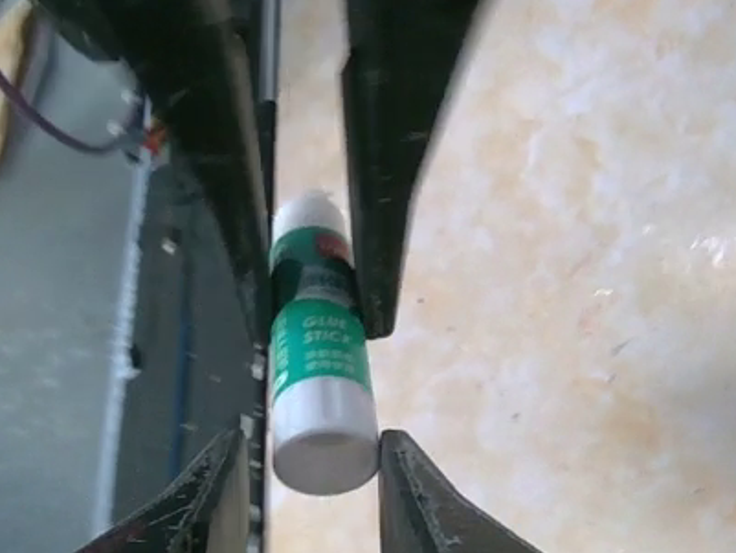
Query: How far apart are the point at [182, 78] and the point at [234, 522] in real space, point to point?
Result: 64 millimeters
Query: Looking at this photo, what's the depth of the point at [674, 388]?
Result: 272 millimeters
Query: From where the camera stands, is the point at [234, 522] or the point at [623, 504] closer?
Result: the point at [234, 522]
